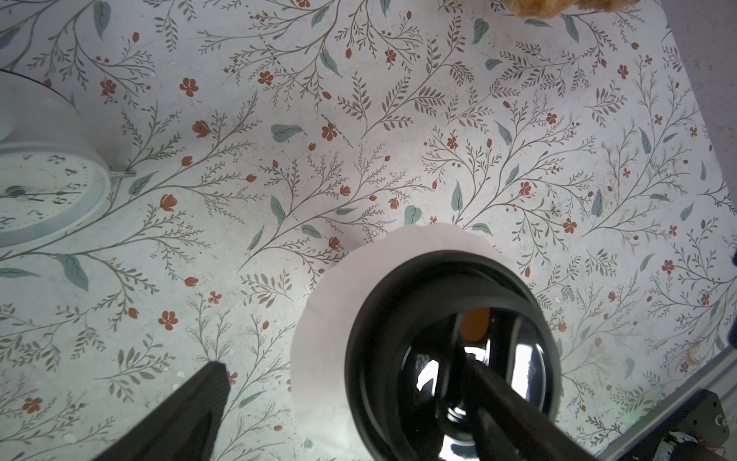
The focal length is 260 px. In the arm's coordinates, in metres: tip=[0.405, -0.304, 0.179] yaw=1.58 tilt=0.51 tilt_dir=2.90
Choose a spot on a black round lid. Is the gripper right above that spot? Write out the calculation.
Black round lid: at (454, 314)
Where the gripper would land: (328, 284)
Error right in the image ≈ 0.033 m
Error up in the image ≈ 0.023 m, ignoring height (the point only appears below the landing spot because of the viewpoint)
Image right, in the arm's axes = (cos(yaw), sin(yaw)) = (cos(1.58), sin(1.58)) = (-0.009, 1.000)
Image up, in the arm's axes = (-sin(yaw), cos(yaw)) = (-1.000, -0.009)
Move = error right * image right + error up * image up = 0.033 * (-0.009, 1.000) + 0.023 * (-1.000, -0.009) = (-0.023, 0.033) m
New position = tip + move = (0.405, -0.304) + (-0.023, 0.033) = (0.382, -0.271) m
Distance to move = sqrt((-0.023)^2 + 0.033^2) = 0.040 m
Lined up (within 0.02 m)? 0.040 >= 0.02, so no
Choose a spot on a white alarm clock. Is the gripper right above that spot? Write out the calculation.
White alarm clock: at (55, 176)
Where the gripper would land: (328, 284)
Error right in the image ≈ -0.196 m
Error up in the image ≈ 0.088 m
Image right, in the arm's axes = (cos(yaw), sin(yaw)) = (cos(1.58), sin(1.58)) = (-0.009, 1.000)
Image up, in the arm's axes = (-sin(yaw), cos(yaw)) = (-1.000, -0.009)
Move = error right * image right + error up * image up = -0.196 * (-0.009, 1.000) + 0.088 * (-1.000, -0.009) = (-0.086, -0.197) m
New position = tip + move = (0.405, -0.304) + (-0.086, -0.197) = (0.319, -0.501) m
Distance to move = sqrt((-0.086)^2 + (-0.197)^2) = 0.215 m
Lined up (within 0.02 m)? 0.215 >= 0.02, so no
